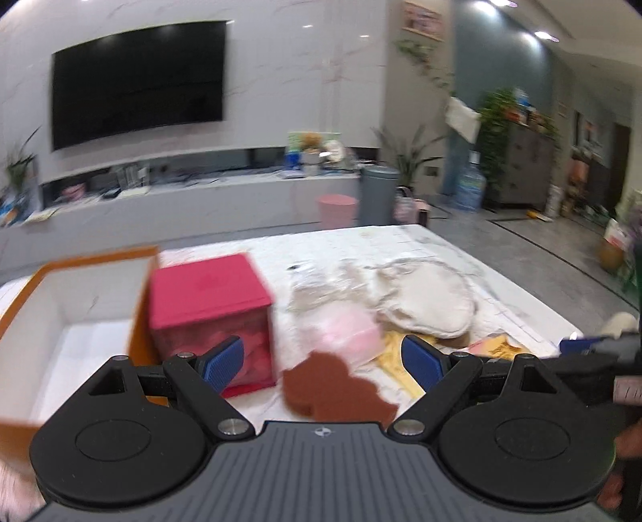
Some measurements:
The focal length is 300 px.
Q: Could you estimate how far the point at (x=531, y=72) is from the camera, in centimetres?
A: 227.6
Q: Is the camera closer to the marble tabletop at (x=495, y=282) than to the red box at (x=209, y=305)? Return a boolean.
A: False
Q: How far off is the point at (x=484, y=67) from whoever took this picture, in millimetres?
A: 2085
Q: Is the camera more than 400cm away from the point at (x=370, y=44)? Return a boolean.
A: False
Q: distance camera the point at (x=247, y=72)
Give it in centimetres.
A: 153.9
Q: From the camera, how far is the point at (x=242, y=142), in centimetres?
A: 175.9
